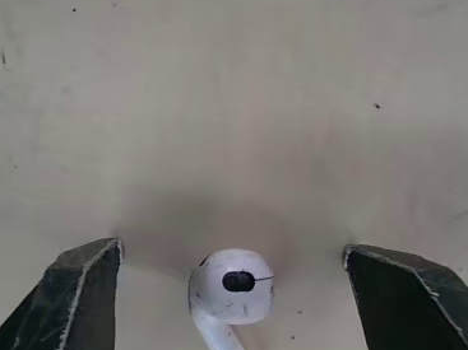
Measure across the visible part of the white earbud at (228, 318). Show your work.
Physical size: about 1.4 cm
Opposite edges: (193, 318), (264, 318)
Size in the image = 264 - 193 = 71 px
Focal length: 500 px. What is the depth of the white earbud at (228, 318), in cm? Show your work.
Distance from the camera = focal length * physical size / size in the image = 500 * 1.4 / 71 = 9.9 cm
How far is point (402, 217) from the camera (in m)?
0.100
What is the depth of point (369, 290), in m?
0.099
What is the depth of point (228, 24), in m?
0.092
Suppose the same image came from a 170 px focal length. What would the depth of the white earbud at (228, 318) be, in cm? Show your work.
Distance from the camera = focal length * physical size / size in the image = 170 * 1.4 / 71 = 3.4 cm
